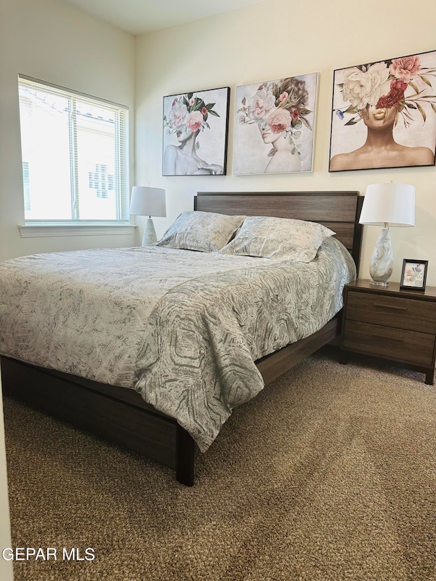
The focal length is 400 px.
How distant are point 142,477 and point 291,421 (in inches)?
31.5

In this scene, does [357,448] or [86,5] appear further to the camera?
[86,5]

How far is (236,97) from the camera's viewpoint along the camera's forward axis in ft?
11.6

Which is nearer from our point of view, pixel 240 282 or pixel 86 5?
pixel 240 282

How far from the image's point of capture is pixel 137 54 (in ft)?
13.5

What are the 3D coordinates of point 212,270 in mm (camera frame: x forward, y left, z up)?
(2066, 26, 101)

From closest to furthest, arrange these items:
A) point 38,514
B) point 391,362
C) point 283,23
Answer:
1. point 38,514
2. point 391,362
3. point 283,23

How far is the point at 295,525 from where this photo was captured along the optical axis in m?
1.32

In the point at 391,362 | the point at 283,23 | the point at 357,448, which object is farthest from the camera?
the point at 283,23

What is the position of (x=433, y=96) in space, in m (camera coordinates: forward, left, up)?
(2.70, -1.45, 1.30)

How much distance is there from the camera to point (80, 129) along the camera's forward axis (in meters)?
3.76

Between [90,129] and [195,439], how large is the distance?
3399mm

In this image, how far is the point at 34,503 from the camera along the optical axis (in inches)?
54.9

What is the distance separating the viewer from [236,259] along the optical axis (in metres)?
2.61

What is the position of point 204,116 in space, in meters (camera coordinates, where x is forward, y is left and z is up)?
(3.74, 0.12, 1.62)

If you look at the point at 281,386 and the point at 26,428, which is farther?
the point at 281,386

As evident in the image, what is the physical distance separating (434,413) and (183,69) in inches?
142

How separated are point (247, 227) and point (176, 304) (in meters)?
1.71

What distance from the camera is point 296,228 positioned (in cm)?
288

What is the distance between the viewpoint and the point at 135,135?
4293 mm

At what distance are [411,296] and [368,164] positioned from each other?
1.09 meters

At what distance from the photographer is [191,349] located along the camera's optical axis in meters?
1.42

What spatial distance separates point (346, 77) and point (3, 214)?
2.83 metres
